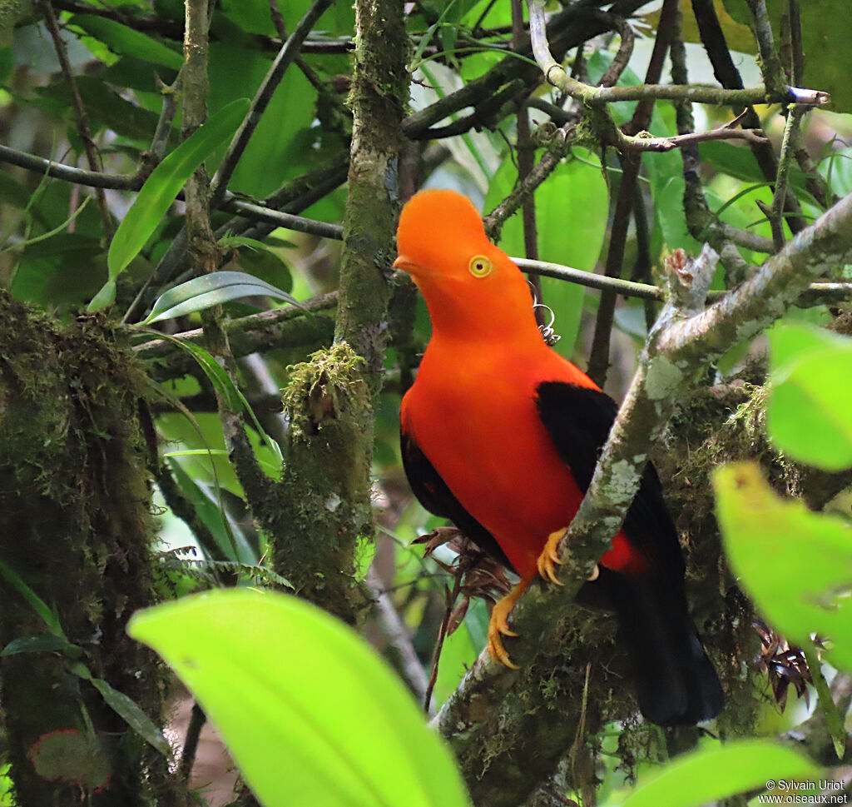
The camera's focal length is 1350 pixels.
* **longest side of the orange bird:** 28.0 centimetres
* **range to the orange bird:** 64.6 centimetres
